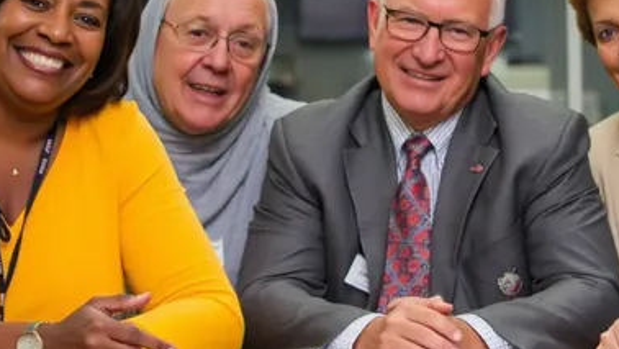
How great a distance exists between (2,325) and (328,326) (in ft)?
2.02

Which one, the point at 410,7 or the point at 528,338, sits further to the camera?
the point at 410,7

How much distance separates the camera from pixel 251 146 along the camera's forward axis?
3203 millimetres

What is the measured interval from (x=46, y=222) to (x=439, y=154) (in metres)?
0.84

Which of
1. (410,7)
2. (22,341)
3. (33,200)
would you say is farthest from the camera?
(410,7)

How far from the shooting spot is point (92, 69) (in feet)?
8.11

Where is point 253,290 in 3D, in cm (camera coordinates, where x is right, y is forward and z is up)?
(-11, 259, -23)

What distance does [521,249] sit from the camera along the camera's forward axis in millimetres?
2627

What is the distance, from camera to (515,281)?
261 cm

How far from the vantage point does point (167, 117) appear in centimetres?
323

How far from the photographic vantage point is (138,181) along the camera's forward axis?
2.45m

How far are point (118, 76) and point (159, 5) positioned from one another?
73 cm

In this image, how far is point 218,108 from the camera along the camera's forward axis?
3.15 m

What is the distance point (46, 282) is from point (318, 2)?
17.2 feet

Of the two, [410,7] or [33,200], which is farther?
[410,7]

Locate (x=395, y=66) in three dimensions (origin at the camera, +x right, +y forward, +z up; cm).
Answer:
(18, 277, 23)

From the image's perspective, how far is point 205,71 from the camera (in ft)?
10.2

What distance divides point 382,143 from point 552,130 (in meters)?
0.35

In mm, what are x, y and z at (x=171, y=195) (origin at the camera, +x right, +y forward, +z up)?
(-256, 2465, -39)

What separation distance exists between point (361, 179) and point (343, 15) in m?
4.84

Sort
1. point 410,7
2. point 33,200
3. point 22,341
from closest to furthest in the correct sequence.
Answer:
point 22,341 < point 33,200 < point 410,7

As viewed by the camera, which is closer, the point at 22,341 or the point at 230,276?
the point at 22,341

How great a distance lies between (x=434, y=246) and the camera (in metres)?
2.61
